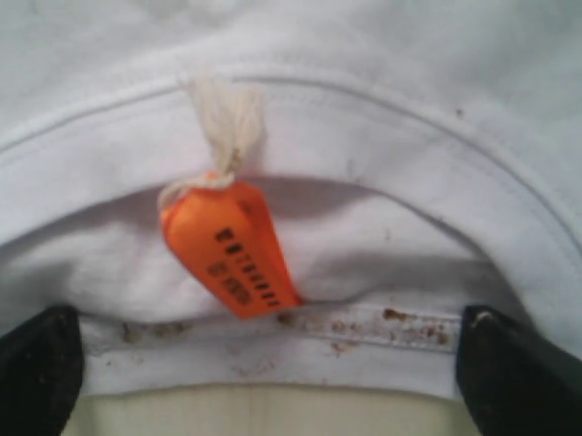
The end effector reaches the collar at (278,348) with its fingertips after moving 0.001 m to the right, 0.005 m down and 0.005 m forward.
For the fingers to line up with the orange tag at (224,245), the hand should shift 0.010 m to the left.
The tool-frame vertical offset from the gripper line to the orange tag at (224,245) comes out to 0.034 m up.
